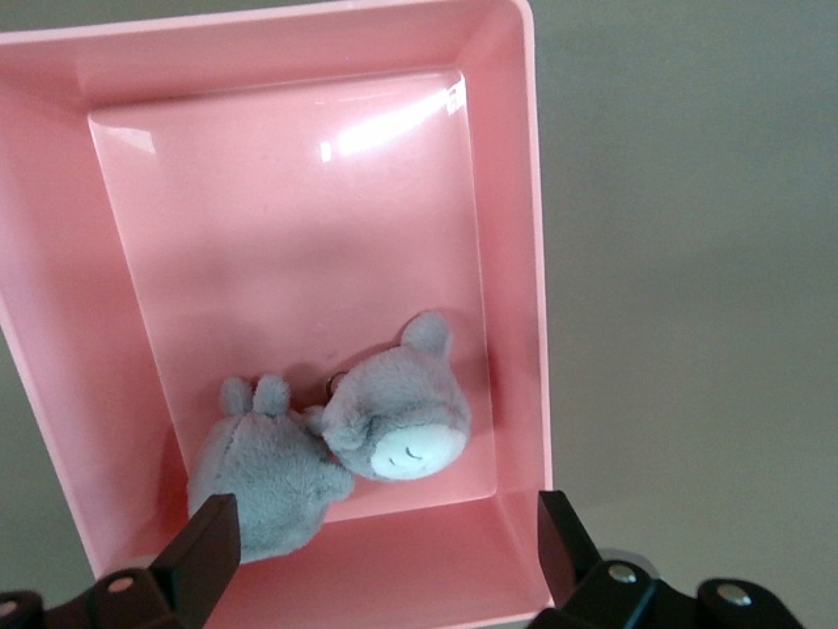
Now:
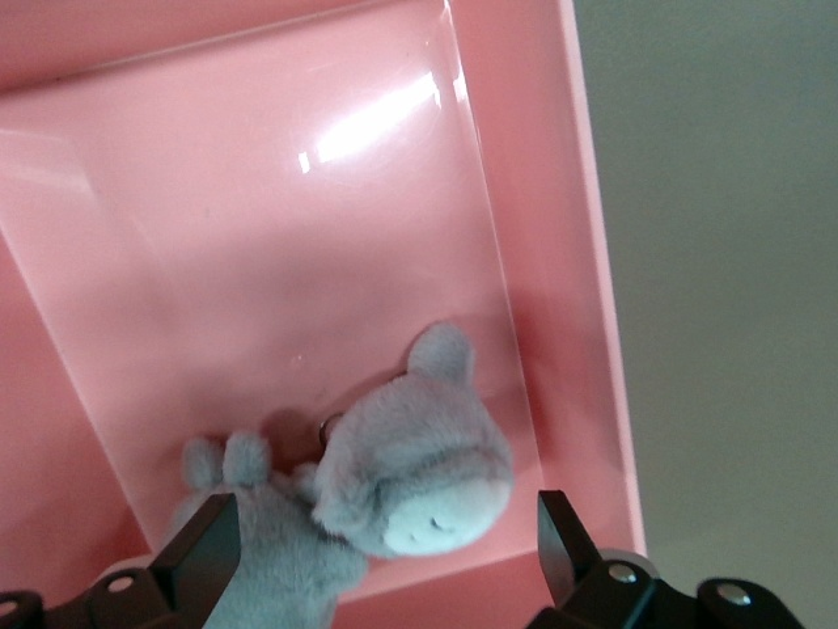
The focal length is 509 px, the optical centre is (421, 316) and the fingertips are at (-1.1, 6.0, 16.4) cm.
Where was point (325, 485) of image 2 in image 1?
[333, 416]
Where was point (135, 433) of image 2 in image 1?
[186, 367]
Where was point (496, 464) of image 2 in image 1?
[458, 419]
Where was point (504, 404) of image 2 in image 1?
[470, 378]
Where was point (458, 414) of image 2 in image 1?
[435, 378]
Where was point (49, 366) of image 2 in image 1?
[130, 308]
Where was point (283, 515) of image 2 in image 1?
[296, 439]
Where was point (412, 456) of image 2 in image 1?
[398, 402]
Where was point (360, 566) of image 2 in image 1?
[349, 483]
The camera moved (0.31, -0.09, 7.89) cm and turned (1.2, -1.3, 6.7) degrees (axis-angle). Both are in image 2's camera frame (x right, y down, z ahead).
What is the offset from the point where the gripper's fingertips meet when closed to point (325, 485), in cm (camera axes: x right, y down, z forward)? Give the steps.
Same point in image 1: (333, 416)
Lens distortion: small
Without the rotation = (333, 416) rotated by (-1.2, 1.3, -6.7) degrees = (357, 436)
Shift in y = 436 - 485 = -49 px
Pixels from centre = 436 - 316 = 120 px
Depth = (focal length × move down - pixels from centre × move ahead) / shift = (509 × (-0.09) - 120 × 7.89) / (-49) = (-45.81 - 946.8) / (-49) = -992.61 / (-49) = 20.3 cm
Right of the camera = (x - centre x) × depth / focal length = (325 - 421) × 20.3 / 509 = -3.8 cm
Down from the camera = (y - centre y) × depth / focal length = (485 - 316) × 20.3 / 509 = 6.7 cm
From the fingertips = (right, down, depth) - fingertips = (-3.8, 6.7, 20.3) - (-1.1, 6.0, 16.4) = (-2.7, 0.7, 3.9) cm
Between the fingers? no
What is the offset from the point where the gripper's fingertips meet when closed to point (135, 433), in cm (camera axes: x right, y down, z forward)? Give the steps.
Same point in image 1: (186, 367)
Lens distortion: small
Without the rotation = (186, 367) rotated by (-1.2, 1.3, -6.7) degrees = (207, 403)
Shift in x = 207 - 135 = 72 px
Pixels from centre = 207 - 421 = -214 px
Depth = (focal length × move right - pixels from centre × move ahead) / shift = (509 × 0.31 - (-214) × 7.89) / 72 = (157.79 - (-1688.46)) / 72 = 1846.25 / 72 = 25.6 cm
Right of the camera ≈ -14.5 cm
Down from the camera ≈ 6.0 cm
From the fingertips = (right, down, depth) - fingertips = (-14.5, 6.0, 25.6) - (-1.1, 6.0, 16.4) = (-13.4, 0.0, 9.2) cm
Between the fingers? no
